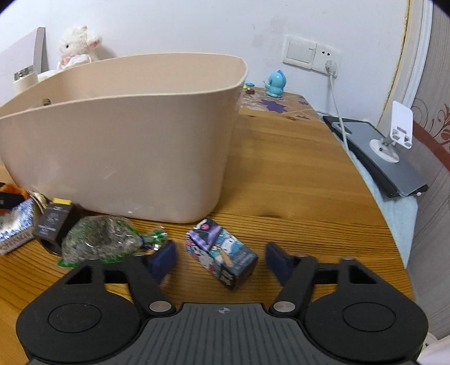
### How long is the small cartoon-printed box physically, in millimetres?
55 mm

### The small cartoon-printed box — depth, in millimetres?
150 mm

